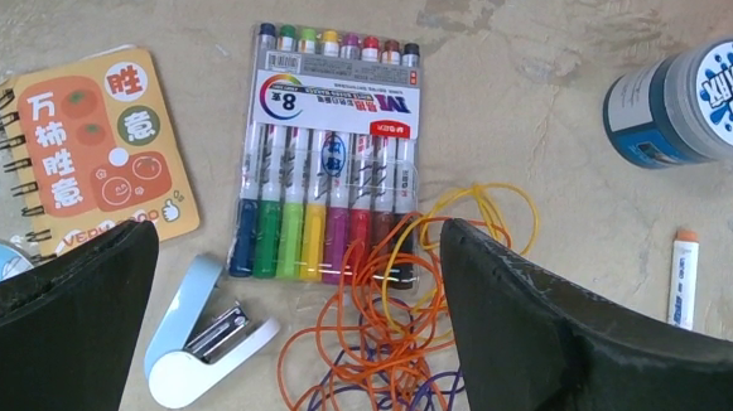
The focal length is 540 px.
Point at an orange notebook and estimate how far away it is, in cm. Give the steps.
Location: (97, 148)
Edge pixels: (14, 179), (175, 135)
Size in pixels = sqrt((175 - 14)^2 + (179 - 135)^2) = 167 px
Actual size ≈ 8.2 cm
Depth = focal length * actual size / size in pixels = 540 * 8.2 / 167 = 26.5 cm
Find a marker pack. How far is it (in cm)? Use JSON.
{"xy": [331, 148], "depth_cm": 29.8}
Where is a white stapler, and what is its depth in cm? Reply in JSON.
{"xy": [208, 335], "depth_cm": 26.7}
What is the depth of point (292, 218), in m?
0.288
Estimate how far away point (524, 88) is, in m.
0.337
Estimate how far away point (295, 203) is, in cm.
29.1
